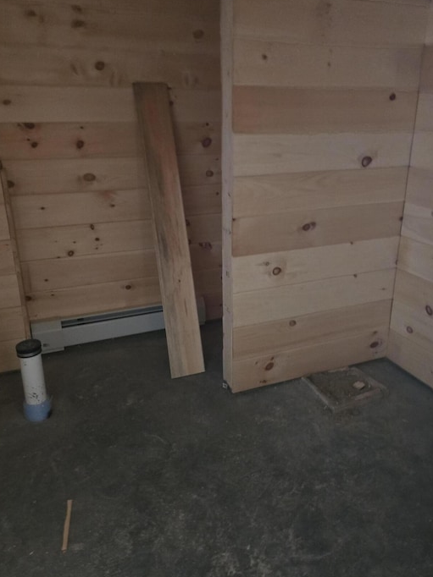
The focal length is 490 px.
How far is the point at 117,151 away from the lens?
2.38 m

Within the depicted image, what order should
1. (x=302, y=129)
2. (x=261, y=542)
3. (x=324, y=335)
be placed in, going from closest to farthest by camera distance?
1. (x=261, y=542)
2. (x=302, y=129)
3. (x=324, y=335)

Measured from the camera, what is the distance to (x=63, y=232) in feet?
7.91

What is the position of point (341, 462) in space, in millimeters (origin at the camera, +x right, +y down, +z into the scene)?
(450, 629, 1751)

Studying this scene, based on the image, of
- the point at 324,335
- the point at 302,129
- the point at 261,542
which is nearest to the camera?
the point at 261,542

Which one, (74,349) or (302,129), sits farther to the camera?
(74,349)

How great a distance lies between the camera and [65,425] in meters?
1.97

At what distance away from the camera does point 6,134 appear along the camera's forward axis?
7.17 ft

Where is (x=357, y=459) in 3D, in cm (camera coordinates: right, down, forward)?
(51, 62, 176)

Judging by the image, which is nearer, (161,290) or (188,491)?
(188,491)

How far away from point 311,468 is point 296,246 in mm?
863

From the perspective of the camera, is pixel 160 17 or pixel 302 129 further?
pixel 160 17

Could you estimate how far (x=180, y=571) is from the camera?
1.36 m

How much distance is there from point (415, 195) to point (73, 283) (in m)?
1.68

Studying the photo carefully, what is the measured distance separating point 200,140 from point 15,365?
1435 mm

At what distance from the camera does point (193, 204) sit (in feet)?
8.57

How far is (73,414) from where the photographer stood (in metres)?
2.04

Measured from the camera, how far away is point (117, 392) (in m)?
2.18

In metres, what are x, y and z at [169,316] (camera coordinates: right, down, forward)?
(-0.22, 0.13, 2.28)

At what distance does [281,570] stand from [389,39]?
1.89m

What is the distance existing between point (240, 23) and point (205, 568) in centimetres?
170

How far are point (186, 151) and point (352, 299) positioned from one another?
3.66 ft

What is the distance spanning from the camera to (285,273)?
2034 mm
